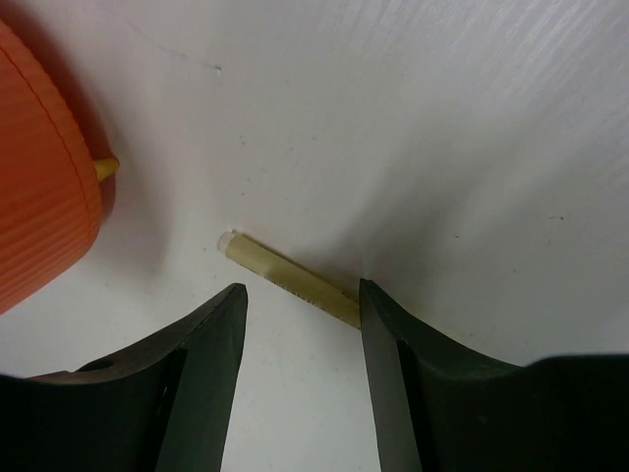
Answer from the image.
<question>Work out how far the surface at (x=296, y=385) is from the camera's viewpoint. Answer in inches.</question>
<answer>8.7 inches</answer>
<question>Work out how far the surface at (x=134, y=54) is from the camera's viewpoint. Answer in inches.</question>
<answer>5.7 inches</answer>
<question>Work out how far the surface at (x=287, y=107) is from the camera's viewpoint. Answer in inches.</question>
<answer>5.0 inches</answer>
<question>Work out how far the surface at (x=551, y=173) is from the camera's viewpoint. Answer in inches.</question>
<answer>4.1 inches</answer>
<question>Work out how far the surface at (x=165, y=141) is from the camera's viewpoint. Answer in inches.</question>
<answer>6.4 inches</answer>
<question>Work out how far the surface at (x=403, y=293) is from the camera's viewpoint. Answer in inches.</question>
<answer>5.8 inches</answer>
<question>Can you tell if the surface at (x=223, y=365) is more than 6 inches away from the camera?</question>
<answer>no</answer>
